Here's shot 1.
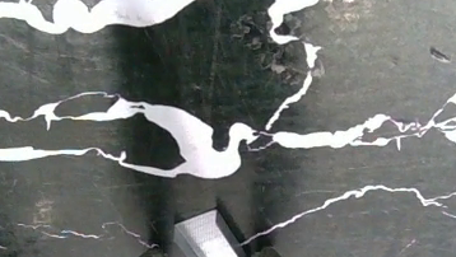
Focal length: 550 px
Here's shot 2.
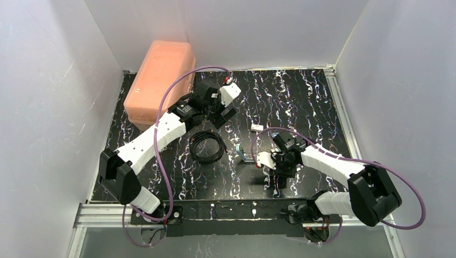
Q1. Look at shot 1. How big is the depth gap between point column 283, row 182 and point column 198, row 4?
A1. 23 millimetres.

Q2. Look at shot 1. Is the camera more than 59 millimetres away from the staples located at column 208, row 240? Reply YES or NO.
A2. YES.

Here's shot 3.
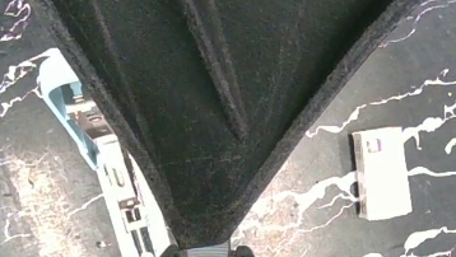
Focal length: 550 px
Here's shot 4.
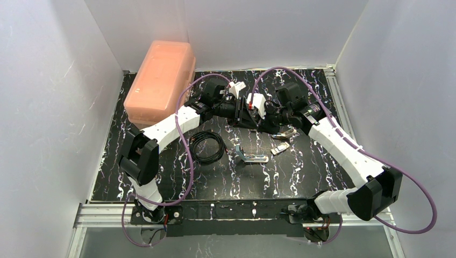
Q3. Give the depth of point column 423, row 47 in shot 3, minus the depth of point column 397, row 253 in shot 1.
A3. 214 millimetres.

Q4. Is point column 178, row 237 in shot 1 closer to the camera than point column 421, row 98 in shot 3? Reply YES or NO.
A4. YES.

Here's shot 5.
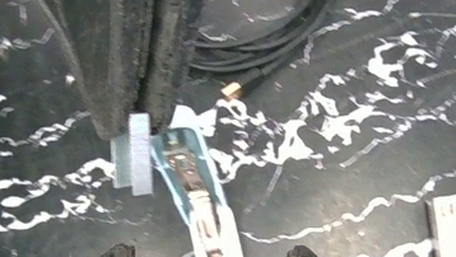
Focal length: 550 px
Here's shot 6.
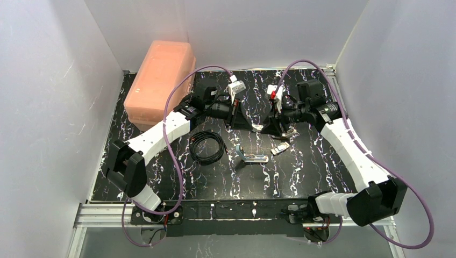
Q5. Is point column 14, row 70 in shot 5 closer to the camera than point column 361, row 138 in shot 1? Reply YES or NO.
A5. NO.

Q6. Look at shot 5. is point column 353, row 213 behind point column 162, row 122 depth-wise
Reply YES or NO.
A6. YES.

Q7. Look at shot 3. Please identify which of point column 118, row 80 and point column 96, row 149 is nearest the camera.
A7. Point column 118, row 80.

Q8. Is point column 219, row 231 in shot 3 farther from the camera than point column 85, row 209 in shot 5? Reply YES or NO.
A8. NO.

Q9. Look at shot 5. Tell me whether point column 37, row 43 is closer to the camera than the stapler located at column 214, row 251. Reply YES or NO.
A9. NO.

